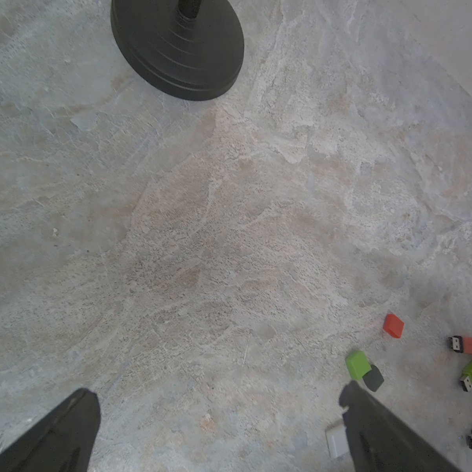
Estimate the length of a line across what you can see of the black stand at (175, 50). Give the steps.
Physical span ≈ 10.4 cm
Endpoints: (120, 50), (243, 50)
Span in the image = 243 - 120 = 123 px
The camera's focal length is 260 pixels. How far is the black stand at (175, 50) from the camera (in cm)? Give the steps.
Distance from the camera = focal length · physical span / span in the image = 260 · 10.4 / 123 = 22.0 cm
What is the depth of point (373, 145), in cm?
29.5
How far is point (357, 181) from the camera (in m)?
0.276
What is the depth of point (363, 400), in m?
0.080
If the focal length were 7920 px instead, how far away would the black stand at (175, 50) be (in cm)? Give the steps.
Distance from the camera = focal length · physical span / span in the image = 7920 · 10.4 / 123 = 669.7 cm
